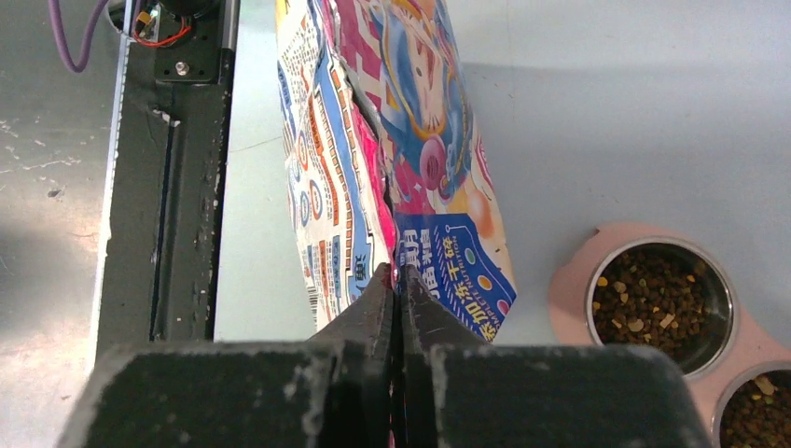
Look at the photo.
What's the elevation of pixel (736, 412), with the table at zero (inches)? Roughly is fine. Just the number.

1

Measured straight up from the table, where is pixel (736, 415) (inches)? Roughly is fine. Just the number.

1

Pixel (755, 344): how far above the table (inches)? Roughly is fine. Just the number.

2

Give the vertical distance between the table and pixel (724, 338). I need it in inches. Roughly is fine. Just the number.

2

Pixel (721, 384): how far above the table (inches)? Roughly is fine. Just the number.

2

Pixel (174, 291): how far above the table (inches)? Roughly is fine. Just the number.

0

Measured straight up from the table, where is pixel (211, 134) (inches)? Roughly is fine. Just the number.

0

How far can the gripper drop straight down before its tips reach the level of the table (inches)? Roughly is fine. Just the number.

11

